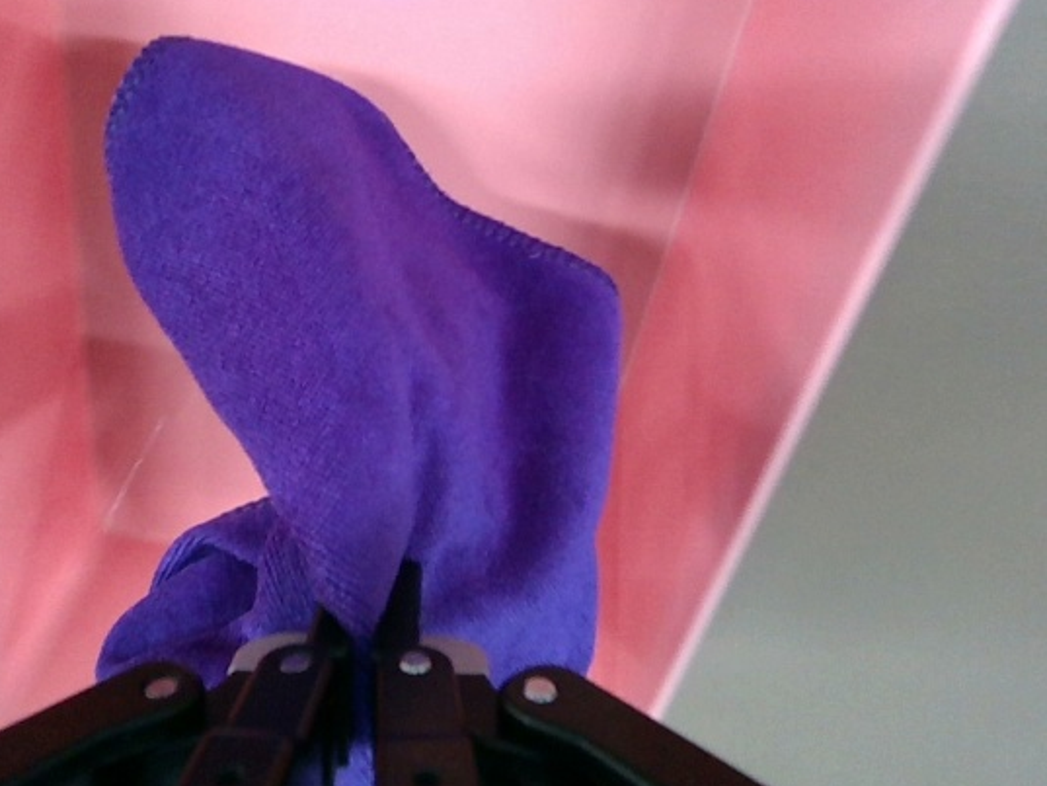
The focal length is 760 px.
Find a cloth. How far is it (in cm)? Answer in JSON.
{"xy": [408, 359], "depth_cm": 16.2}
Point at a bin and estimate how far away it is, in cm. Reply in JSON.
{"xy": [693, 71], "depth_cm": 25.1}
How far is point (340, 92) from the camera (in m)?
0.189
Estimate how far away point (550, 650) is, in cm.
17.5
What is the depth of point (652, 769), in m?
0.093
